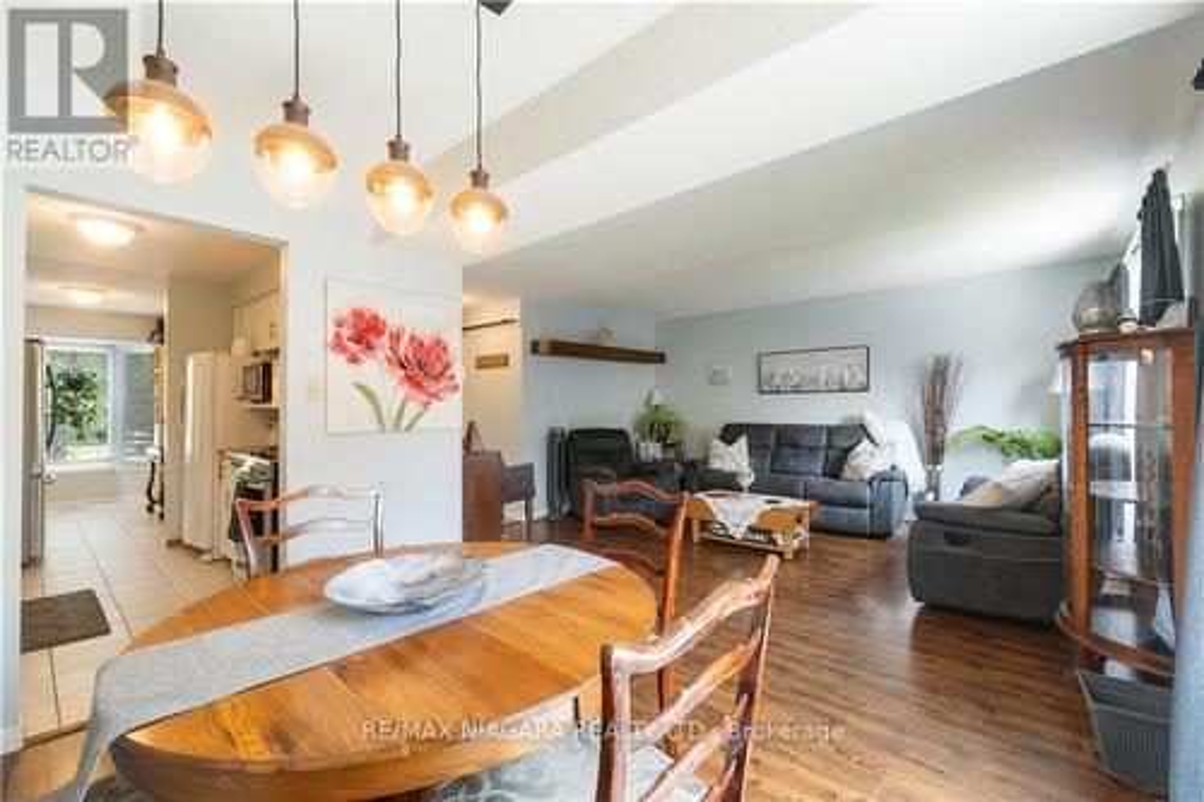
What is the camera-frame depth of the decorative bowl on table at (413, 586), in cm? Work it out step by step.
Edge pixels: (322, 593), (485, 572)
True size across the line of sight ≈ 39.2 cm
Apparent size = √((485 - 322)² + (593 - 572)²) = 164 px
Focal length ≈ 520 px
Distance from the camera = focal length × true size / apparent size = 520 × 39.2 / 164 = 124.3 cm
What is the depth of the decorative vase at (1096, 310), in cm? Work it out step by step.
Edge pixels: (1097, 278), (1096, 334)
True size across the line of sight ≈ 23.2 cm
Apparent size = √((1097 - 1096)² + (334 - 278)²) = 56 px
Distance from the camera = focal length × true size / apparent size = 520 × 23.2 / 56 = 215.4 cm
